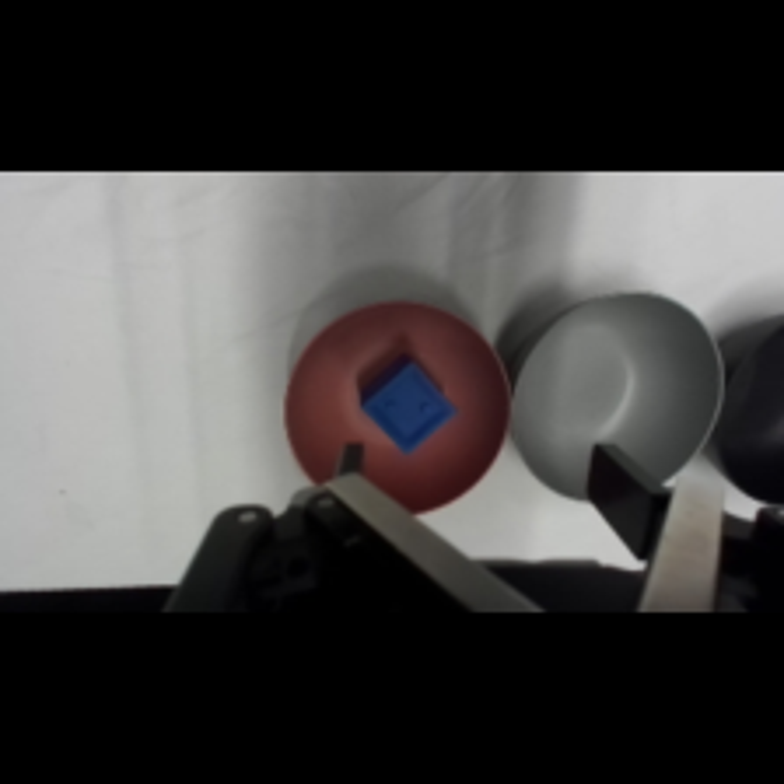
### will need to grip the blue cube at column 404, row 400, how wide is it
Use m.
0.051 meters

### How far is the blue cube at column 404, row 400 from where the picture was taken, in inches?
12.8 inches

